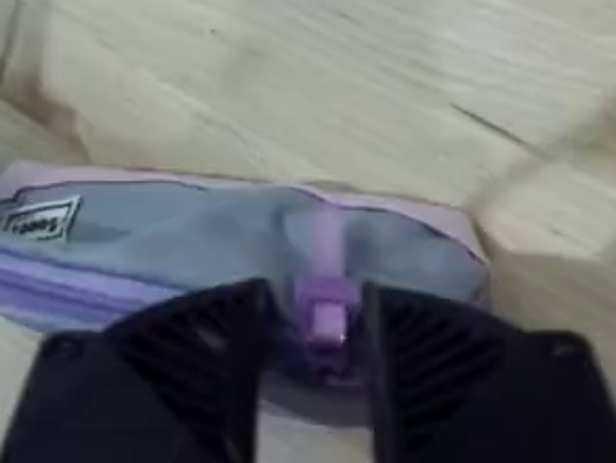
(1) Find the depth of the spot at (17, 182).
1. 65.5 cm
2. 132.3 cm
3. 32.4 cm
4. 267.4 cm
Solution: 3. 32.4 cm
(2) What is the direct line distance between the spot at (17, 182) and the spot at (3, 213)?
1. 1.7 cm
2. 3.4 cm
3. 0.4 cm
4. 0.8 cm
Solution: 2. 3.4 cm
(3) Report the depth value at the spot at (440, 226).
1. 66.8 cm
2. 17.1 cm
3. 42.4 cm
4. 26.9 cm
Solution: 4. 26.9 cm
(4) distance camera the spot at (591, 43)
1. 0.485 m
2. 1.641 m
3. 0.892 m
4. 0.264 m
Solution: 4. 0.264 m
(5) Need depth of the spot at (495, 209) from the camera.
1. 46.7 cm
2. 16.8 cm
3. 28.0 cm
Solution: 3. 28.0 cm
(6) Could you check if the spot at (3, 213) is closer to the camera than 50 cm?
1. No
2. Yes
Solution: 2. Yes
